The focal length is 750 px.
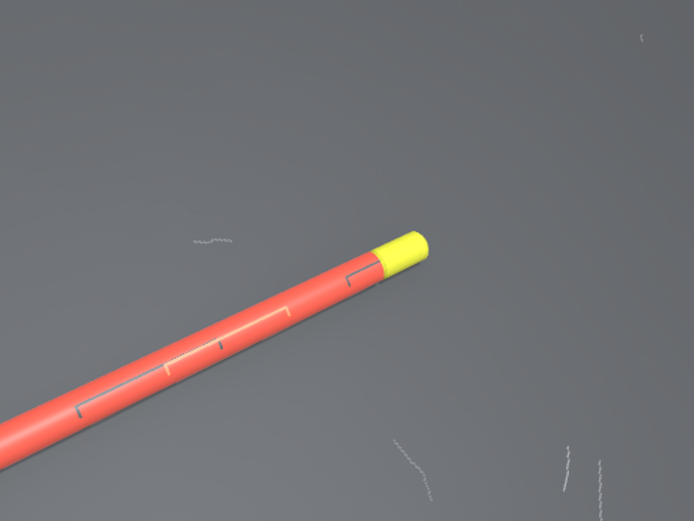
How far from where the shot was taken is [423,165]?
19.8cm

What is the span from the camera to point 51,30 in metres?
0.180

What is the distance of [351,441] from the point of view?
0.526 feet

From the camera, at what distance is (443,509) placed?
0.526 ft

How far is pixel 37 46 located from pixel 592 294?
15.1 centimetres

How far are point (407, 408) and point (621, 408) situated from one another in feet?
0.191

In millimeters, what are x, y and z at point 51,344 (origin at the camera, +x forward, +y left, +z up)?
(150, 59, -17)

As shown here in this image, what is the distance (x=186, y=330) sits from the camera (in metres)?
0.160

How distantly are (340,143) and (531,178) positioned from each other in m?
0.056

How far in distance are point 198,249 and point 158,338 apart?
0.90 inches

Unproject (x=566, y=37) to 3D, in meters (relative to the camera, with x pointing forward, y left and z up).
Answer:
(0.237, -0.070, 0.071)

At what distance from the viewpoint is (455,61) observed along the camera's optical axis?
218 millimetres

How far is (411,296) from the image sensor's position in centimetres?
18.0

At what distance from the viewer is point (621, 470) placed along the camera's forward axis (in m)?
0.178
